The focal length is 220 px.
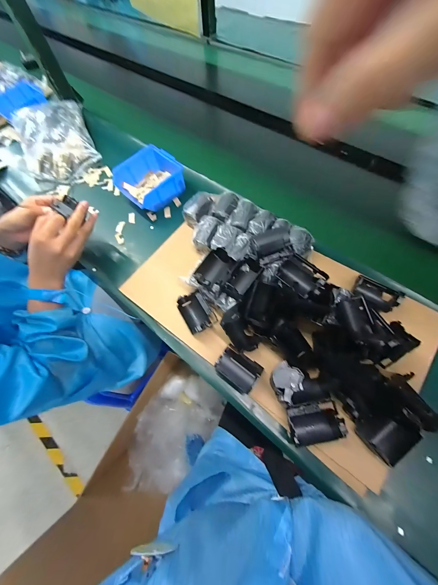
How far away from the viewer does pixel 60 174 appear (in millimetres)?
589

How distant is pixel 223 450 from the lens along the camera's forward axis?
0.478 metres

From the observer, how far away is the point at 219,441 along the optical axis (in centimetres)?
50.3

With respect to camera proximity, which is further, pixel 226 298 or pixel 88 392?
pixel 88 392

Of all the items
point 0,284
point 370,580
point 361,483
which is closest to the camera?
point 370,580

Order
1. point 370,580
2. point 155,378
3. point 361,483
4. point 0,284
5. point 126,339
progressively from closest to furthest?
point 370,580
point 361,483
point 0,284
point 126,339
point 155,378

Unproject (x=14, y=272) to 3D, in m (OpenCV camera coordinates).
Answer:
(-0.436, -0.044, 0.461)

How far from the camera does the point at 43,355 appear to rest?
1.311 ft

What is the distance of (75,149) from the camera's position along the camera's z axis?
0.583m

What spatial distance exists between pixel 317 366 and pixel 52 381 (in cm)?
48.9

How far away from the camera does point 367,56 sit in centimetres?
7.2

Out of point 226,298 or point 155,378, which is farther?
point 155,378

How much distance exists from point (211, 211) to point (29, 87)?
0.813 metres

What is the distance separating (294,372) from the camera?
29.8cm

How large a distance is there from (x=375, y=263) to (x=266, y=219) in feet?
0.968

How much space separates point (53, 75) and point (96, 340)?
74.9cm

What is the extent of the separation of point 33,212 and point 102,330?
0.295 m

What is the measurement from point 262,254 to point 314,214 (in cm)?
32.4

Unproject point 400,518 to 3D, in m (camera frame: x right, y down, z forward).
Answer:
(0.240, 0.299, 0.286)

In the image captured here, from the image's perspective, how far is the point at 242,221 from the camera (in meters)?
0.433

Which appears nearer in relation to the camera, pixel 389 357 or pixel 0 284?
pixel 389 357

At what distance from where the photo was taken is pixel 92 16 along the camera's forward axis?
140.8 centimetres

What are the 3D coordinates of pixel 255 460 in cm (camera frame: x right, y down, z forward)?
(6.8, 31.4, 40.5)
